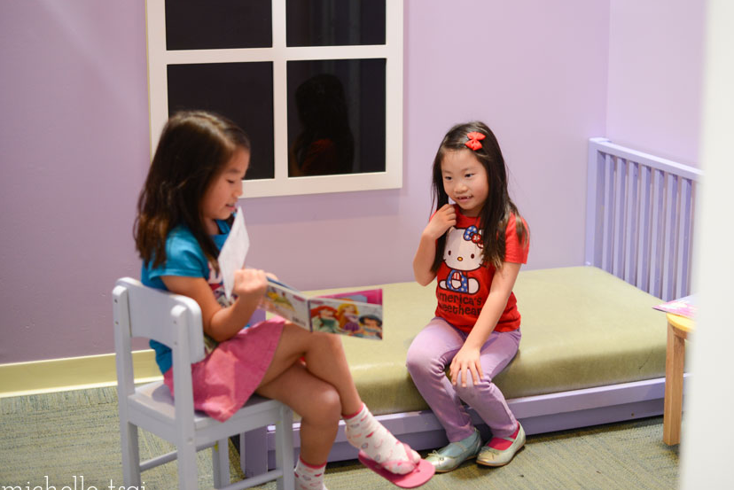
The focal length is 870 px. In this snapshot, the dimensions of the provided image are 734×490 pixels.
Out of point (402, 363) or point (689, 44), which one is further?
point (689, 44)

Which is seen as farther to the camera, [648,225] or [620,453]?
[648,225]

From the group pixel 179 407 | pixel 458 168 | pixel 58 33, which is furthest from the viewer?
pixel 58 33

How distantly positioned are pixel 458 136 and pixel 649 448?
3.25 feet

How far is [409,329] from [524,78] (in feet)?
3.61

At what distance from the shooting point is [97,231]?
2.79 metres

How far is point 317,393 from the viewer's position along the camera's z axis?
182 centimetres

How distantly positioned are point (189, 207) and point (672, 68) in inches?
73.0

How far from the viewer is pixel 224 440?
2082 mm

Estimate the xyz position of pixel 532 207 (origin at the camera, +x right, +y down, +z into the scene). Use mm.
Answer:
(618, -139, 3260)

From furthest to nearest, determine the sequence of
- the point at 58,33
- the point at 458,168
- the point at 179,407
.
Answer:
the point at 58,33, the point at 458,168, the point at 179,407

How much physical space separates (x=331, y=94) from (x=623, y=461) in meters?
1.47

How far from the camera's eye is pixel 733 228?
92cm

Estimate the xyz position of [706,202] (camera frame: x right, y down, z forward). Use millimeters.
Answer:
(364, -46, 935)

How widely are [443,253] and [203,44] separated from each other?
3.48ft

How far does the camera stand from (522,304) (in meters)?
2.80

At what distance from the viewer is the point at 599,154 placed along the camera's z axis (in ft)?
10.6

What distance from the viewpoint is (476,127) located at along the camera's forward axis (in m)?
2.27

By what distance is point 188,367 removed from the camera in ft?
5.47

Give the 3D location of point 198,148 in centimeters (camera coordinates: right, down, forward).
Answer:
(-34, -19, 174)

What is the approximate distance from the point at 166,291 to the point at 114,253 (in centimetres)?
119

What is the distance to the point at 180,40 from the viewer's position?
274cm

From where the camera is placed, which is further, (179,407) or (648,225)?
(648,225)
